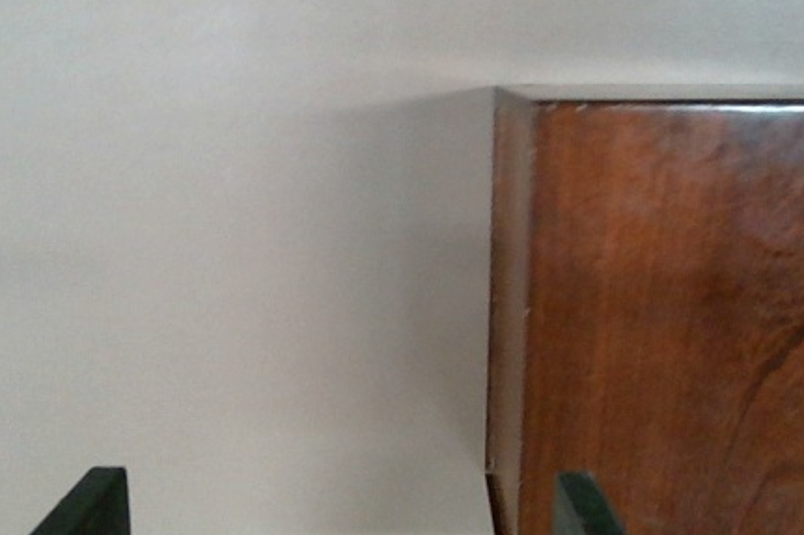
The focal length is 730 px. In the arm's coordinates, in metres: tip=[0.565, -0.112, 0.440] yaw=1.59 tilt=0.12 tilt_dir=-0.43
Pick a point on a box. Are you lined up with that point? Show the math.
Box: pixel (735, 358)
Where the gripper would land: (403, 203)
Gap right in the picture ≈ 0.188 m
Gap up in the picture ≈ -0.055 m
Picture right, in the arm's axes = (cos(yaw), sin(yaw)) = (cos(1.59), sin(1.59)) = (-0.019, 1.000)
Picture up, in the arm's axes = (-sin(yaw), cos(yaw)) = (-1.000, -0.019)
Move = gap right × picture right + gap up × picture up = 0.188 × (-0.019, 1.000) + (-0.055) × (-1.000, -0.019) = (0.051, 0.189) m
New position = tip + move = (0.565, -0.112) + (0.051, 0.189) = (0.616, 0.077) m
Length of the move = √(0.051² + 0.189²) = 0.196 m
Lined up (within 0.02 m)? 0.196 ≥ 0.02, so no
